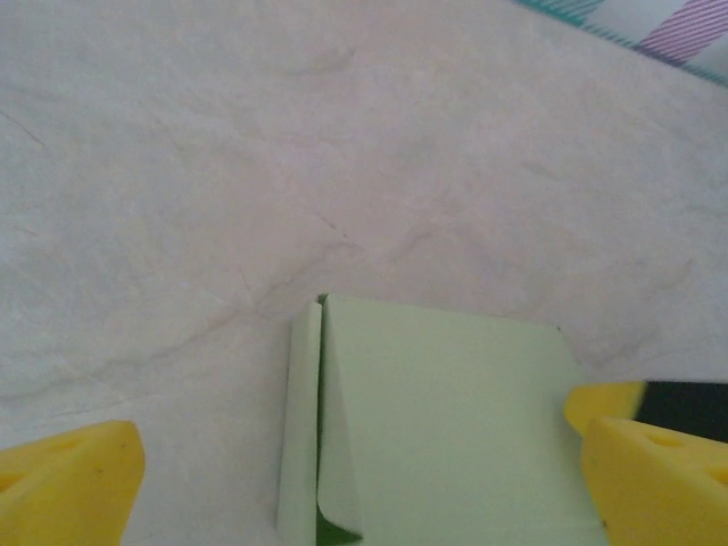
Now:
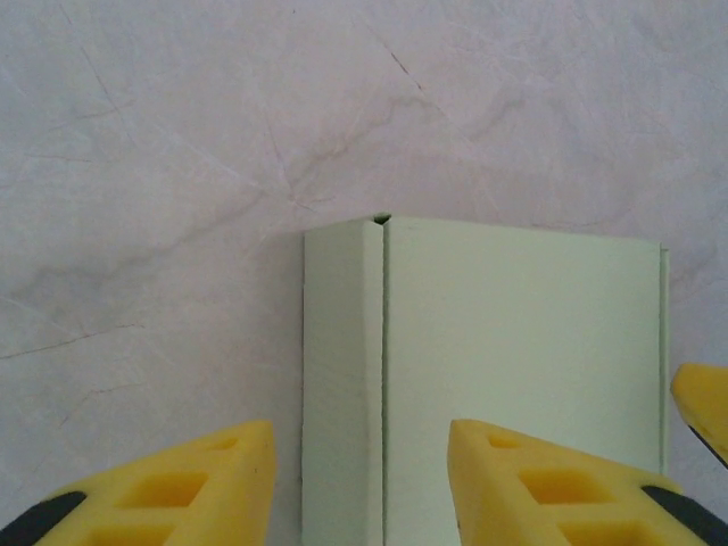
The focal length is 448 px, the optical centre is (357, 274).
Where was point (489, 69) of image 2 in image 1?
[399, 217]
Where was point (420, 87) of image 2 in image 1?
[345, 235]
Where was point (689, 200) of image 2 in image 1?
[615, 288]
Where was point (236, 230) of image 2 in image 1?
[220, 334]
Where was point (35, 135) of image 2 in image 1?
[111, 290]
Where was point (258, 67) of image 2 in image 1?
[235, 239]
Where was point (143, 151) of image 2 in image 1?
[167, 293]
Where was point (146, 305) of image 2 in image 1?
[164, 380]
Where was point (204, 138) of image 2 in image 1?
[201, 282]
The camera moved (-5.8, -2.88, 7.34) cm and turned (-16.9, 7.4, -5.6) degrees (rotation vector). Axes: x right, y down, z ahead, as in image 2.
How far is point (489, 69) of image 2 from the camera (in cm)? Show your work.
Same point in image 1: (399, 217)
Lens distortion: small
Corrected for the turn = (399, 217) rotated by (16.9, -7.4, 5.6) degrees = (354, 76)
Shift in x = 354 - 489 = -135 px
Pixels from centre = 354 - 357 = -3 px
Depth = (focal length * move right - pixels from centre * move ahead) / shift = (448 * (-5.8) - (-3) * 7.34) / (-135) = (-2598.4 - (-22.02)) / (-135) = -2576.38 / (-135) = 19.1 cm
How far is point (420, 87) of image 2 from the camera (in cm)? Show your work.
Same point in image 1: (345, 235)
Lens distortion: small
Corrected for the turn = (345, 235) rotated by (16.9, -7.4, 5.6) degrees = (294, 89)
Shift in x = 294 - 420 = -126 px
Pixels from centre = 294 - 357 = -63 px
Depth = (focal length * move right - pixels from centre * move ahead) / shift = (448 * (-5.8) - (-63) * 7.34) / (-126) = (-2598.4 - (-462.42)) / (-126) = -2135.98 / (-126) = 17.0 cm
